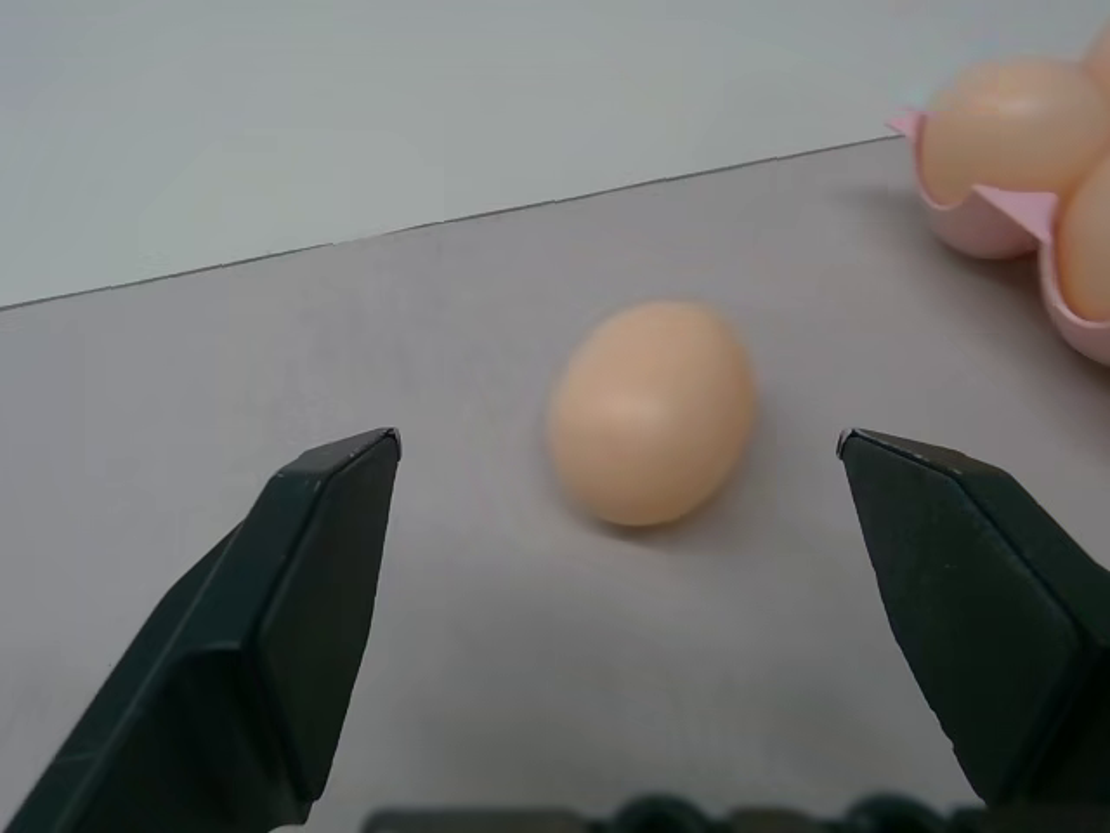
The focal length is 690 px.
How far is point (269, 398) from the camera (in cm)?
17.6
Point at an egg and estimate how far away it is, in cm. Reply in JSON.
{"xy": [654, 412], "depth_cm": 12.9}
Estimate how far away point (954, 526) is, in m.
0.075
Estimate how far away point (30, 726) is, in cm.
12.4
